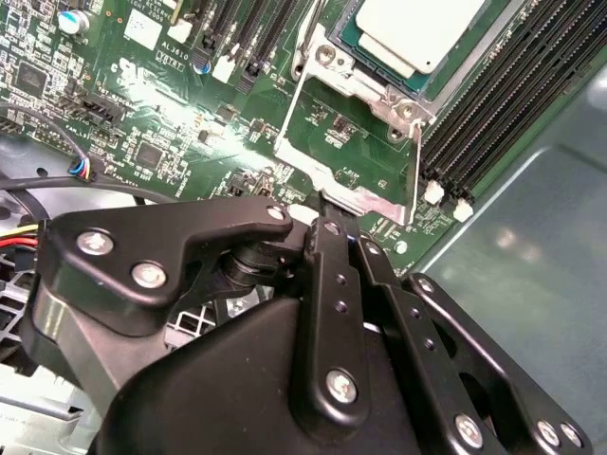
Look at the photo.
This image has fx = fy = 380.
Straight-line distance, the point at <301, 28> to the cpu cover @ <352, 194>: 7 cm.
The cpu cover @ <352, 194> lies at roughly 17 cm from the camera.
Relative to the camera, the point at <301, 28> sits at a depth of 16 cm.
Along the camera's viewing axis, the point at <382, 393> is 8 cm out.
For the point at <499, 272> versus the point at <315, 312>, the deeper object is the point at <499, 272>.
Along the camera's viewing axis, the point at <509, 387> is 9 cm out.
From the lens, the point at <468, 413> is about 7 cm away.
